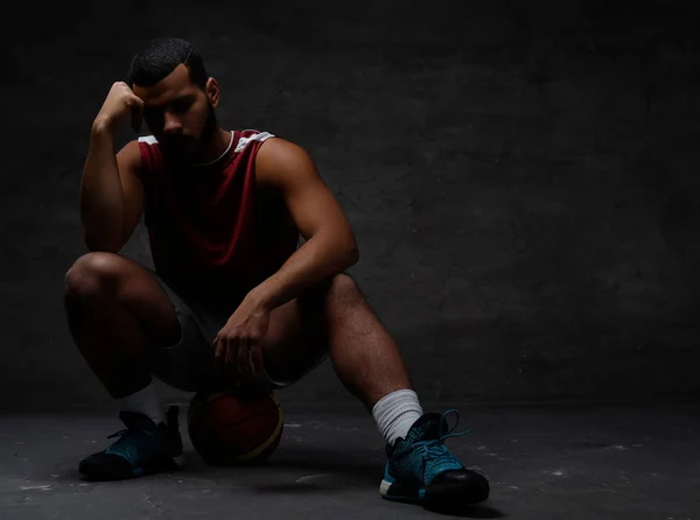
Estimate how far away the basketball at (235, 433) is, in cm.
296.3
